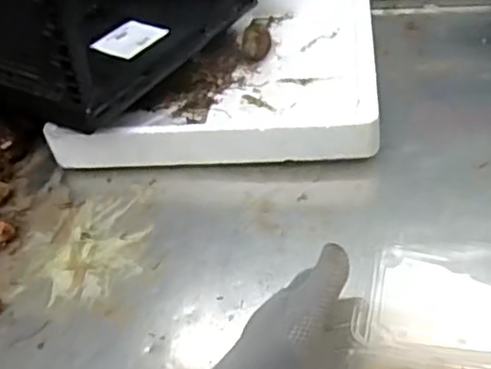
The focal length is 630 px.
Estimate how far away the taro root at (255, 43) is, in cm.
96.8
